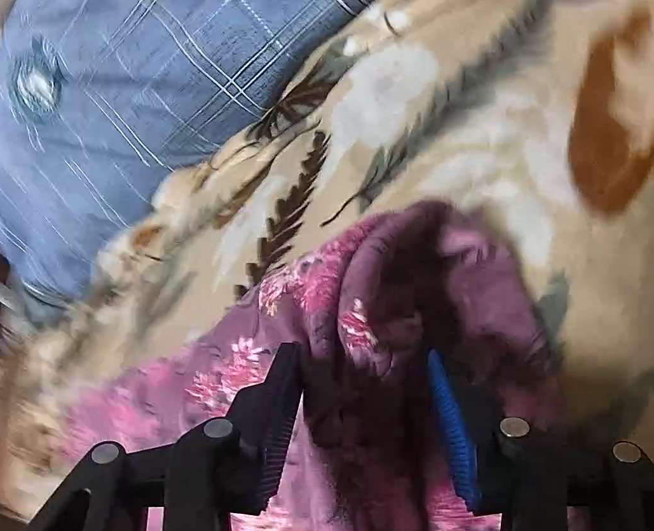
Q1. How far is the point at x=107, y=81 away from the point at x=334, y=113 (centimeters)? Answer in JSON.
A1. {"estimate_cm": 30.4}

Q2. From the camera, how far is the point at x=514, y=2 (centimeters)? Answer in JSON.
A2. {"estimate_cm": 19.6}

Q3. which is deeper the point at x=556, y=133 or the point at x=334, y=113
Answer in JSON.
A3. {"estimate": "point at x=334, y=113"}

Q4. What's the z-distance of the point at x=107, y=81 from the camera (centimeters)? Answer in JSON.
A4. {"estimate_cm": 37.7}

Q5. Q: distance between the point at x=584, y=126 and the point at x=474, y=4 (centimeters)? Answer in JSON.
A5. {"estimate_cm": 14.8}

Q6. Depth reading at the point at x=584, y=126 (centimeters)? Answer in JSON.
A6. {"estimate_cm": 12.9}

